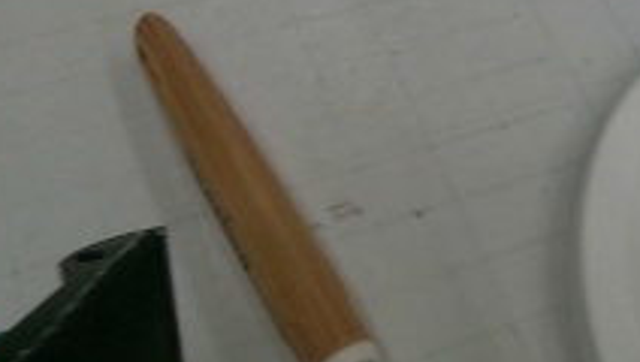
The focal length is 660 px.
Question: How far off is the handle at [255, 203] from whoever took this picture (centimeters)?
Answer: It's about 16.3 centimeters away.

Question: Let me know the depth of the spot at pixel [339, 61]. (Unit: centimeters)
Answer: Approximately 21.0 centimeters.

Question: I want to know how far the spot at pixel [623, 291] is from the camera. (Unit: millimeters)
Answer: 156 millimeters or so.

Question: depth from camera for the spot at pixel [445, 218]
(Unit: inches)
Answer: Roughly 7.1 inches from the viewpoint.

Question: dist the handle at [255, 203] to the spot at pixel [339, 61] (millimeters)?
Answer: Roughly 68 millimeters.

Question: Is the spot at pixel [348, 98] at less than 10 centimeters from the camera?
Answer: No.

